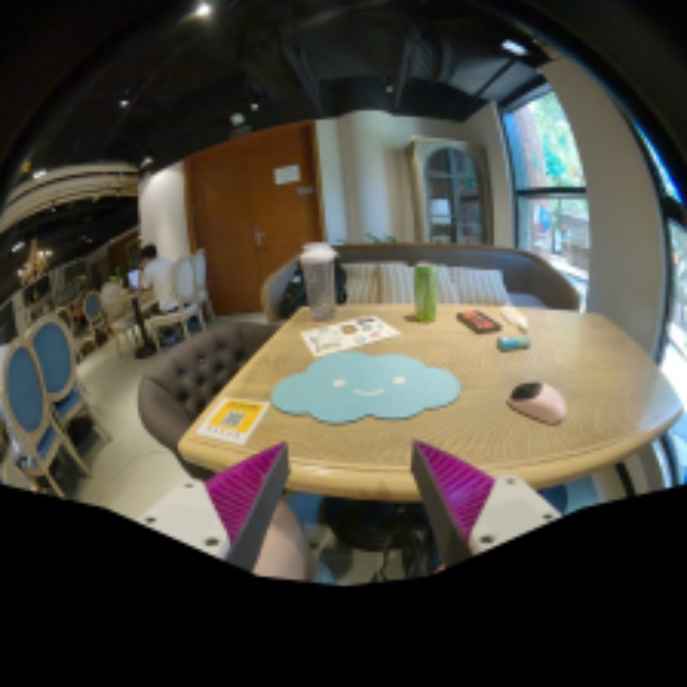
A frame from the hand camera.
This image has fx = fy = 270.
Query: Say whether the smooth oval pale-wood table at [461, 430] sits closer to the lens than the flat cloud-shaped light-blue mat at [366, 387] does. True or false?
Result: true
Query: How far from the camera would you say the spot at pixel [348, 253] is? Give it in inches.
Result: 69.2 in
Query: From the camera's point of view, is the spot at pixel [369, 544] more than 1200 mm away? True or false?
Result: false
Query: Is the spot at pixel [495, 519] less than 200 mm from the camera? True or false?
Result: true
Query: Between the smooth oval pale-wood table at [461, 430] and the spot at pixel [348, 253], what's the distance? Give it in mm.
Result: 1608 mm
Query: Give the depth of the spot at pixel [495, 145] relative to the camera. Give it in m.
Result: 1.816 m
